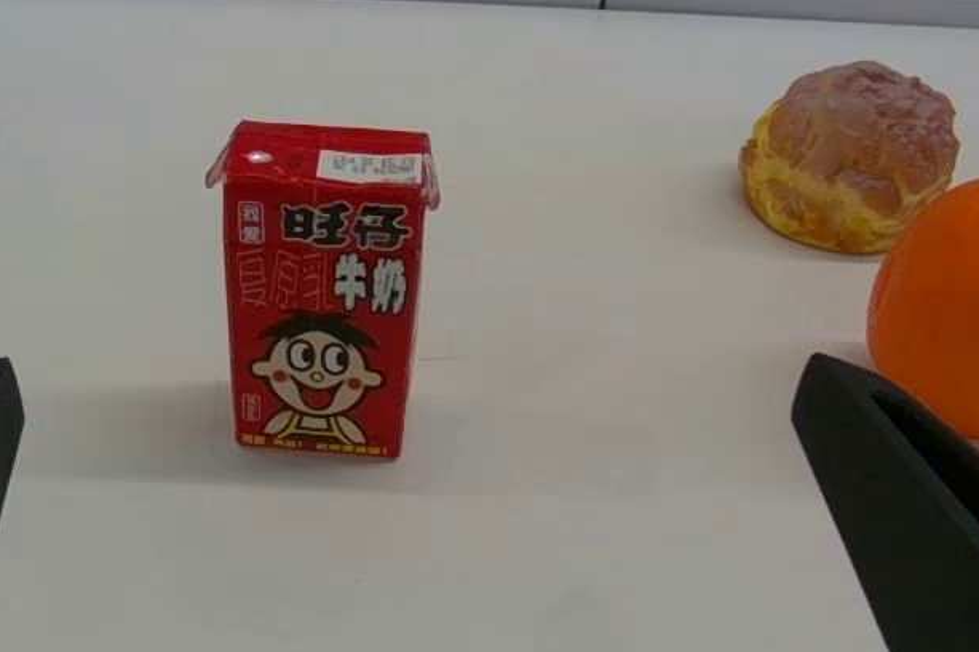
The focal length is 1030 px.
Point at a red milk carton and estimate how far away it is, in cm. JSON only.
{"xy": [332, 192], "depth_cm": 24.3}
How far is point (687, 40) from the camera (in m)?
0.560
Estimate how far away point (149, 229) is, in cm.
38.9
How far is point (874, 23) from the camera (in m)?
0.594
